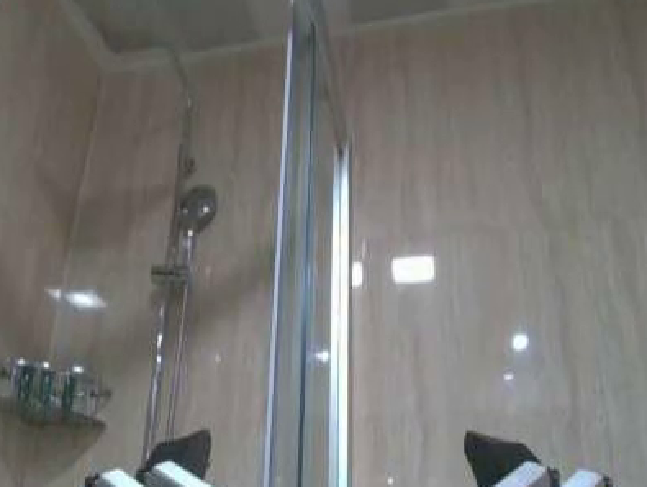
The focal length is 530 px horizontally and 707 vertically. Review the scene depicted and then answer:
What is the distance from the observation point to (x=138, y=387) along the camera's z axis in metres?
1.363

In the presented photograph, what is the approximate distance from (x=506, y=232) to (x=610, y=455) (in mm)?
438

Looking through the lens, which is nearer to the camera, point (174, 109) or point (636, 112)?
point (636, 112)

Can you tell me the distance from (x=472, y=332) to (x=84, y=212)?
3.796ft

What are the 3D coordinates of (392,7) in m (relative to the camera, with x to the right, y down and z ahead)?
(0.187, -0.490, 1.498)

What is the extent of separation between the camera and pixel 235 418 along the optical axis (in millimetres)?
1295

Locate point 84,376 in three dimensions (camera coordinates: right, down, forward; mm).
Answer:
(-638, 264, 1388)

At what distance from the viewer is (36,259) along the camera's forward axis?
4.745 feet

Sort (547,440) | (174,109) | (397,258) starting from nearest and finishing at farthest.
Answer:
(547,440), (397,258), (174,109)

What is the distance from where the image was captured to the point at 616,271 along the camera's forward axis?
48.74 inches

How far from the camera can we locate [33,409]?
1.281 m

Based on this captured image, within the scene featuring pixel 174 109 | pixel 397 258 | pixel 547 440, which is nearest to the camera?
pixel 547 440

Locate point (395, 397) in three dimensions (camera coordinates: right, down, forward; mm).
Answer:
(166, 270, 1243)

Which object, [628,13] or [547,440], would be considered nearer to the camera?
[547,440]

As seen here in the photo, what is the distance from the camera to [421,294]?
131.3 cm

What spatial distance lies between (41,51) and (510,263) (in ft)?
4.451

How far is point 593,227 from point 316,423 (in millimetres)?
764

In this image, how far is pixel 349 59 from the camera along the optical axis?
1601 mm

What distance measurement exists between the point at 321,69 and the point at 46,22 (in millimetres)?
899

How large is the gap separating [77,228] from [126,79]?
0.429m

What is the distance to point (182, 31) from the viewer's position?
1.570 m

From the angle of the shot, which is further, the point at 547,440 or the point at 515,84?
the point at 515,84

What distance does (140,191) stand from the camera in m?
1.594
